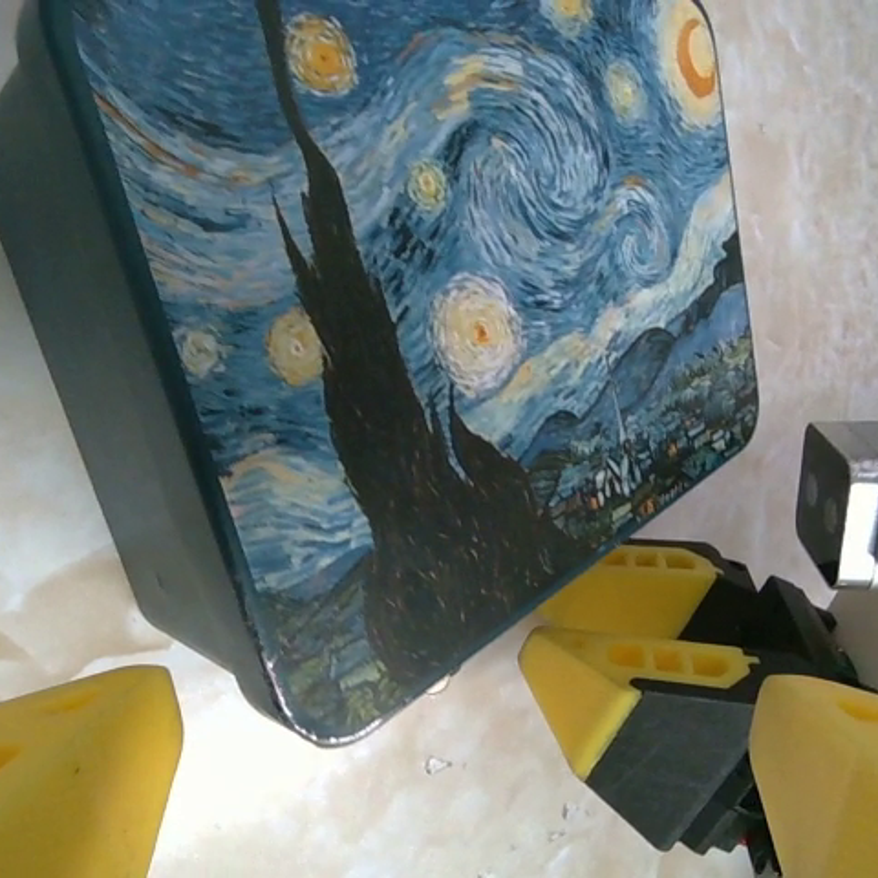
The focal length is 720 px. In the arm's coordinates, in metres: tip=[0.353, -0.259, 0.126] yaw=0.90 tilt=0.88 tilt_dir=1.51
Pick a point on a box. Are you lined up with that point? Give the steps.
Box: at (439, 311)
Going straight down, the gripper lands at: (317, 650)
Offset right in the picture ~ 0.024 m
Offset up in the picture ~ 0.058 m
Picture right, in the arm's axes = (cos(yaw), sin(yaw)) = (cos(0.90), sin(0.90)) = (0.622, 0.783)
Picture up, in the arm's axes = (-sin(yaw), cos(yaw)) = (-0.783, 0.622)
Move = offset right * picture right + offset up * picture up = 0.024 * (0.622, 0.783) + 0.058 * (-0.783, 0.622) = (-0.030, 0.055) m
Goal = tip + move = (0.353, -0.259) + (-0.030, 0.055) = (0.323, -0.204) m
Length of the move = sqrt((-0.030)**2 + 0.055**2) = 0.063 m
Lined up (within 0.02 m)? 0.063 >= 0.02, so no
